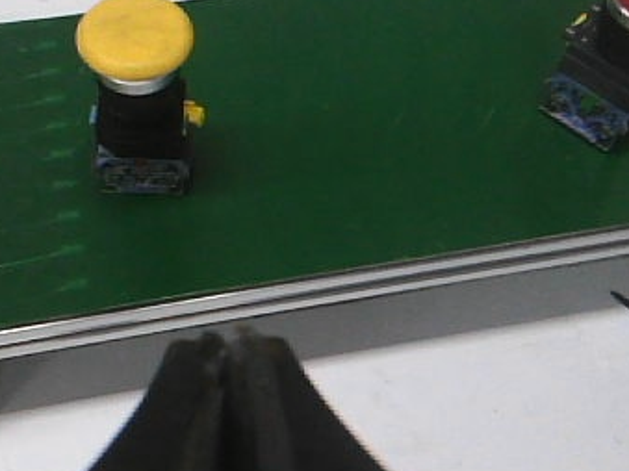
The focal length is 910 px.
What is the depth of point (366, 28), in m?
0.40
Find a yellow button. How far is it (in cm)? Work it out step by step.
Location: (136, 36)
Opposite edges: (77, 37), (192, 37)
Apparent size = 192 - 77 = 115 px
True size ≈ 3.7 cm
Depth = focal length * true size / apparent size = 910 * 3.7 / 115 = 29.3 cm
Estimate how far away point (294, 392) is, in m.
0.10
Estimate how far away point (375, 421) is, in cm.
37.3
